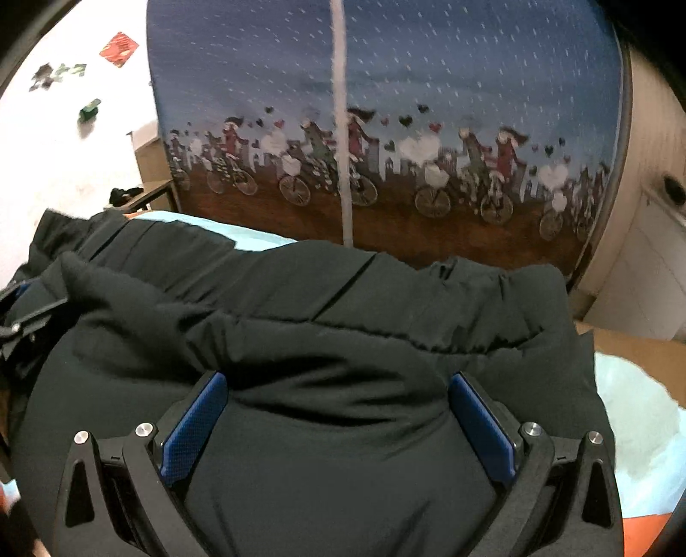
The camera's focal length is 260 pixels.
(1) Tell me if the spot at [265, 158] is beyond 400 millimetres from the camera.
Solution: Yes.
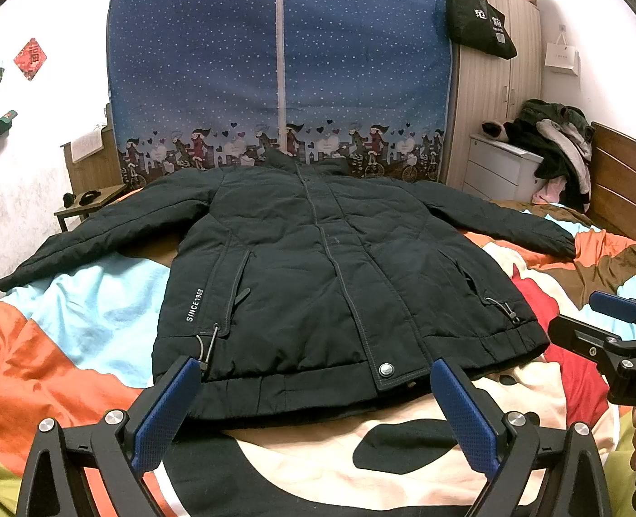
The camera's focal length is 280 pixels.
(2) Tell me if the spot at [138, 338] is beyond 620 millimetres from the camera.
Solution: No.
